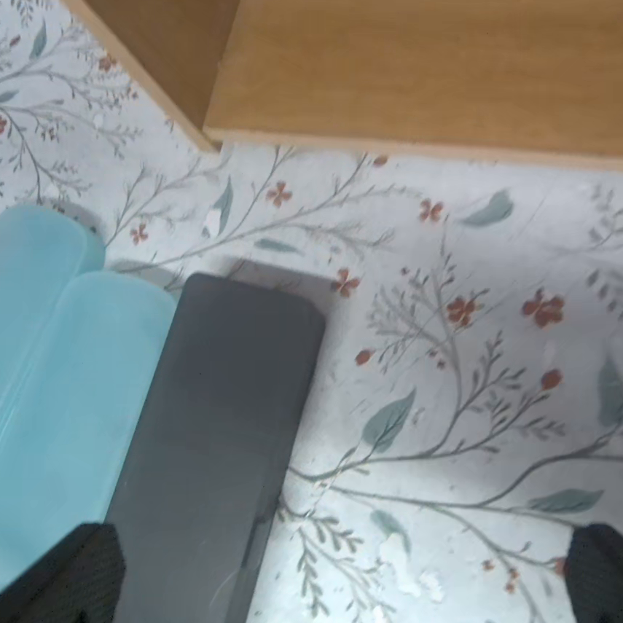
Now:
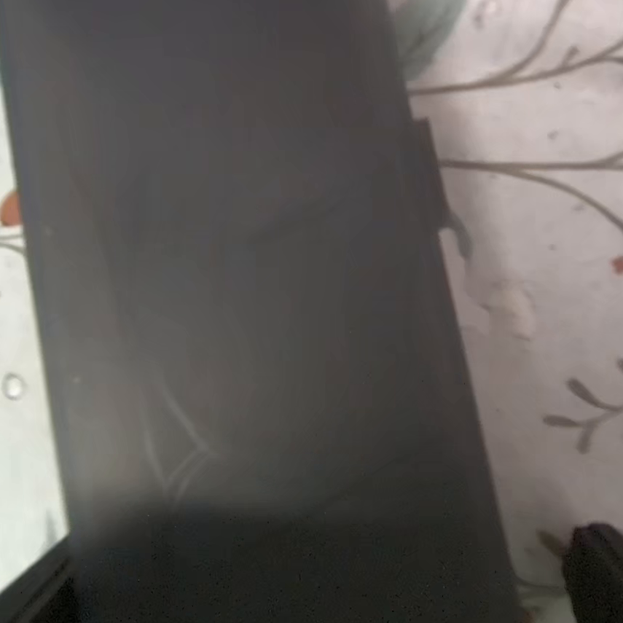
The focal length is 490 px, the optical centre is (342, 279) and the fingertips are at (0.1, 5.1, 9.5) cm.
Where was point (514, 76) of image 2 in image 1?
[432, 454]
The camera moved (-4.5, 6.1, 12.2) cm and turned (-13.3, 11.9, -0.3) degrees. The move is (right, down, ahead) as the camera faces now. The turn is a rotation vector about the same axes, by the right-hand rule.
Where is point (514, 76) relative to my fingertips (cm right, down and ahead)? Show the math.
Same point in image 1: (432, 454)
Lens distortion: small, but non-square pixels can throw off triangulation
Depth by eye: about 10.8 cm
Right of the camera: about 3.8 cm
Down from the camera: about -4.2 cm
Offset = (right, down, depth) - fingertips = (3.8, -4.2, 10.8) - (0.1, 5.1, 9.5) = (3.7, -9.3, 1.3) cm
If I closed now, would that point be between the fingertips? no
